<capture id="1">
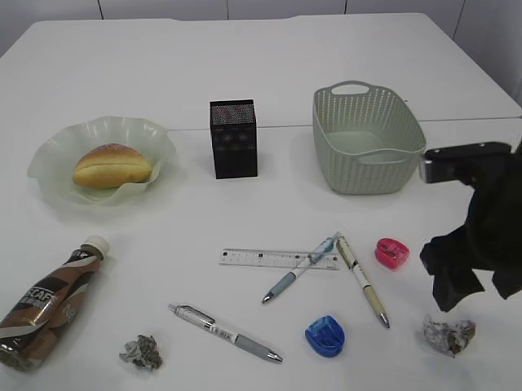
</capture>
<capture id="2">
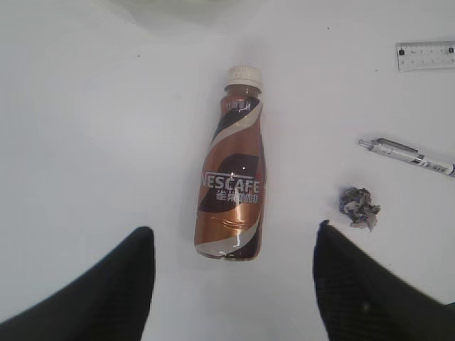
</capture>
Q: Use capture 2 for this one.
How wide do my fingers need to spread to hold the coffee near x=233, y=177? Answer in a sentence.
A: The real-world width of the coffee near x=233, y=177 is close to 5.2cm.
